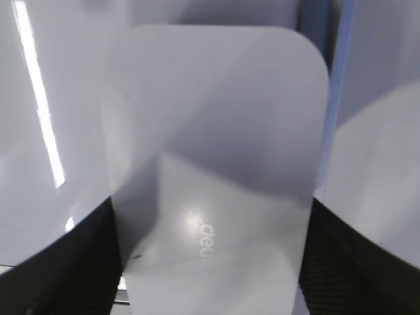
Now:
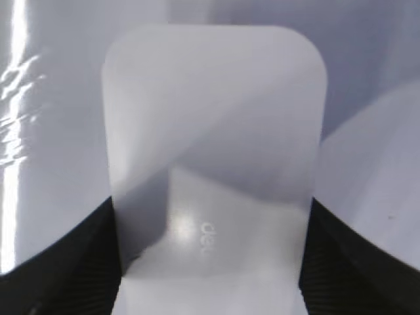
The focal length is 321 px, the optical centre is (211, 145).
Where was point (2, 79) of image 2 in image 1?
out of view
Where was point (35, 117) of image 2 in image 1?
out of view
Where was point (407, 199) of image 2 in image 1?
out of view
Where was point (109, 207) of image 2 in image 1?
on the gripper
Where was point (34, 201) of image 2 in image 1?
out of view
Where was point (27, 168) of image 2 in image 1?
out of view
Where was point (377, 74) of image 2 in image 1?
out of view
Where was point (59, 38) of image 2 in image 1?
out of view
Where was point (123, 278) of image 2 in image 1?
moved
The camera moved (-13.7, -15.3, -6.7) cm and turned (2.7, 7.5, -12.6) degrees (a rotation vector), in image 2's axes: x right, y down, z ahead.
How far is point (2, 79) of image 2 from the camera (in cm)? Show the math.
In image 1: out of view, so can't triangulate
Estimated depth: about 14.5 cm
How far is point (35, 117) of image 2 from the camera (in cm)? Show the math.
In image 1: out of view, so can't triangulate
Estimated depth: about 15.1 cm
